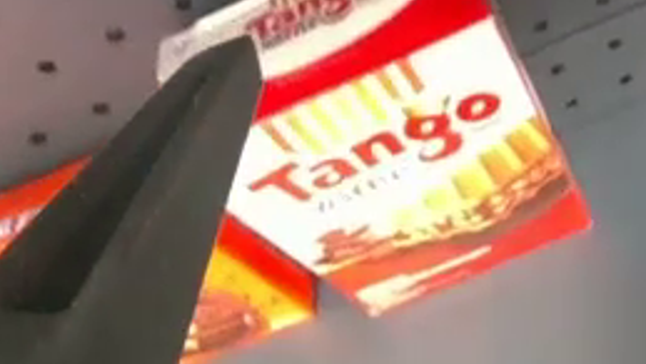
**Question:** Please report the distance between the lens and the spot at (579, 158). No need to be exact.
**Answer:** 33 centimetres

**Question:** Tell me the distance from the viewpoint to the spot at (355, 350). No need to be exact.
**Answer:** 34 centimetres

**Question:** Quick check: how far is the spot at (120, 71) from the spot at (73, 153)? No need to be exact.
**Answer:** 4 centimetres

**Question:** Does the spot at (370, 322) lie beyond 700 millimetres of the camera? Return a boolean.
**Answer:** false

